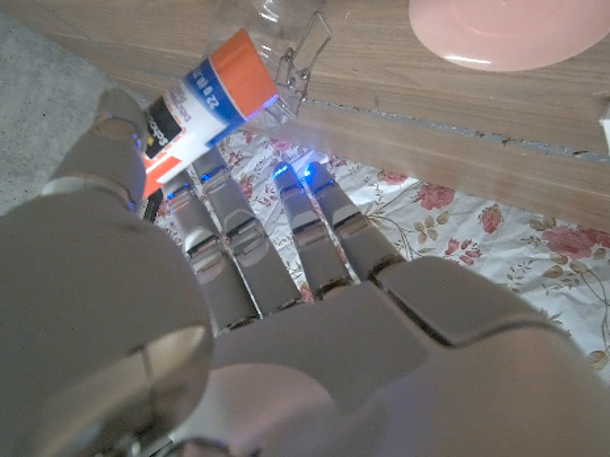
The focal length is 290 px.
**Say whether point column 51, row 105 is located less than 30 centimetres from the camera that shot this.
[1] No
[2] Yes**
1

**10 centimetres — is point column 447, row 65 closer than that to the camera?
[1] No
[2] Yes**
1

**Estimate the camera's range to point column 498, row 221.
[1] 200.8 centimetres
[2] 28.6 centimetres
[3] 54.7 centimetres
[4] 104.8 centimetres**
3

